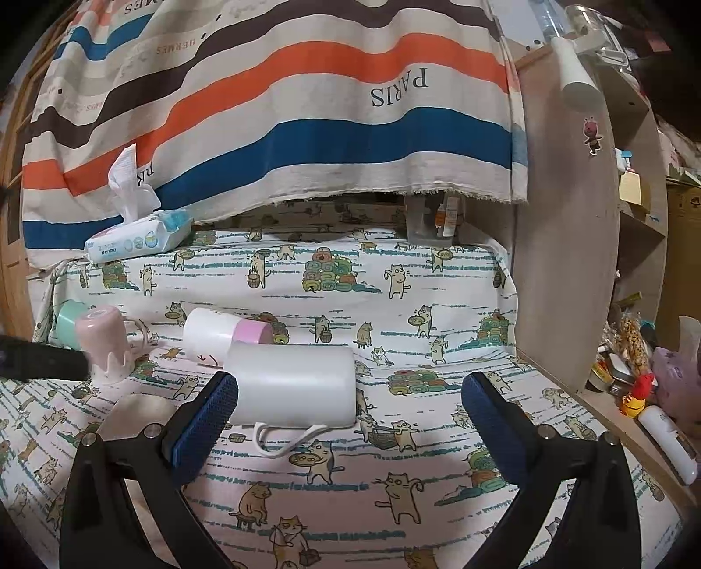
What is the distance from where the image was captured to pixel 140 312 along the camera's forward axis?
0.349m

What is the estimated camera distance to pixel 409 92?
279 millimetres

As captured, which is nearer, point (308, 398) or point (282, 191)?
point (308, 398)

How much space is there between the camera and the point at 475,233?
0.429 metres

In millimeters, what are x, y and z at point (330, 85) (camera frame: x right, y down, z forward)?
(-28, -291, 289)

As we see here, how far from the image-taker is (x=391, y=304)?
39.6 cm

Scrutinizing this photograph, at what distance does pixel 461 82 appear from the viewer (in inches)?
10.20

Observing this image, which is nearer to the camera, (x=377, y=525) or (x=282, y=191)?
(x=377, y=525)

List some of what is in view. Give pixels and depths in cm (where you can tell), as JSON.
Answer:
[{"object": "white mug", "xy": [292, 385], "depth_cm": 20.1}, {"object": "mint cup", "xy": [70, 321]}, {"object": "striped hanging cloth", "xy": [307, 109], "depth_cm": 29.0}, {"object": "pink cup", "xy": [105, 346]}]

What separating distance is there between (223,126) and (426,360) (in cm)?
49.7

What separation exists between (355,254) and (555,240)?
0.291m

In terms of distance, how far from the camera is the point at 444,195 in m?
0.345

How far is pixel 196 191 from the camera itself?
389mm

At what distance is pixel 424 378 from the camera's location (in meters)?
0.318

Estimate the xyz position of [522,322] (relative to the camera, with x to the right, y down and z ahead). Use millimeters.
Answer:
(275, 43, 367)

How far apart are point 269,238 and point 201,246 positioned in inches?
4.75

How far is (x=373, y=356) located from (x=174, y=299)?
1.050 ft

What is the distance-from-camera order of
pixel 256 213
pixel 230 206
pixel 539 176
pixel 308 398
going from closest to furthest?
pixel 308 398
pixel 539 176
pixel 230 206
pixel 256 213
